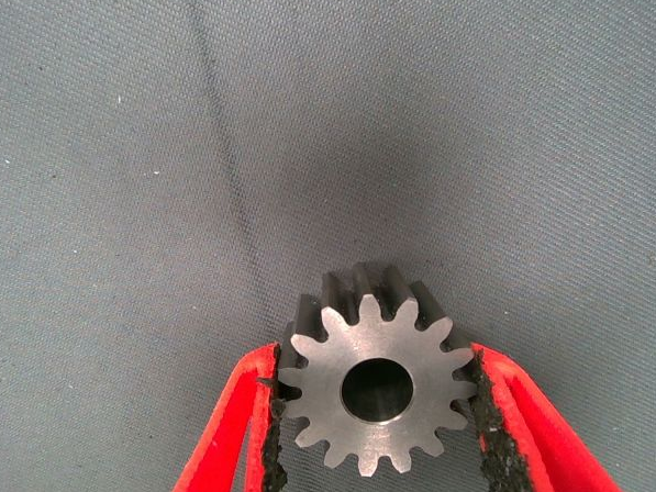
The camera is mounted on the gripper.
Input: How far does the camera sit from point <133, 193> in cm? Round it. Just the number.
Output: 10
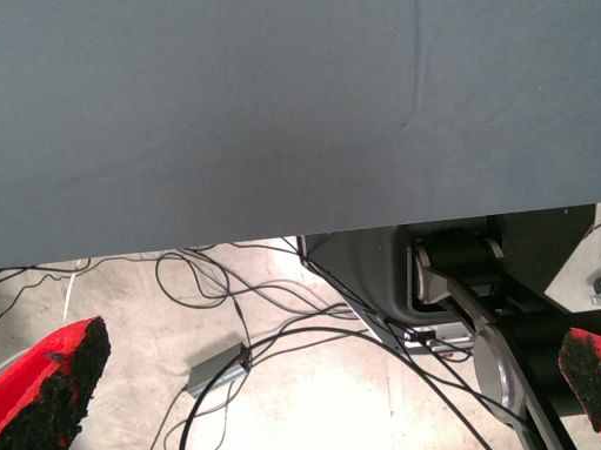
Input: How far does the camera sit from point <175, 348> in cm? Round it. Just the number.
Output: 161
